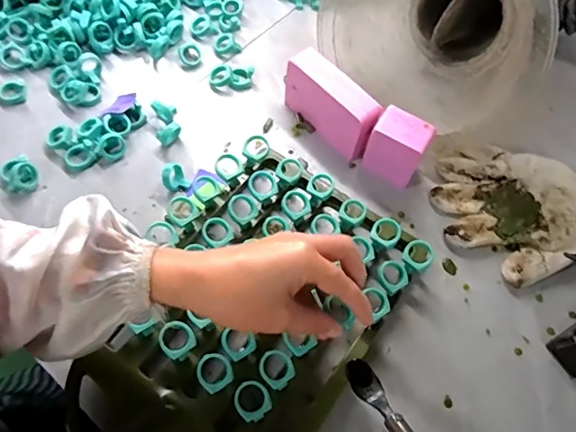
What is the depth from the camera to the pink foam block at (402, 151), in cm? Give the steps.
Edge pixels: (411, 114), (379, 177)
Physical span across the line of sight ≈ 7.3 cm
Span in pixels = √((411 − 379)² + (177 − 114)²) = 71 px
Focal length ≈ 490 px
Distance from the camera = focal length × physical span / span in pixels = 490 × 7.3 / 71 = 50.4 cm
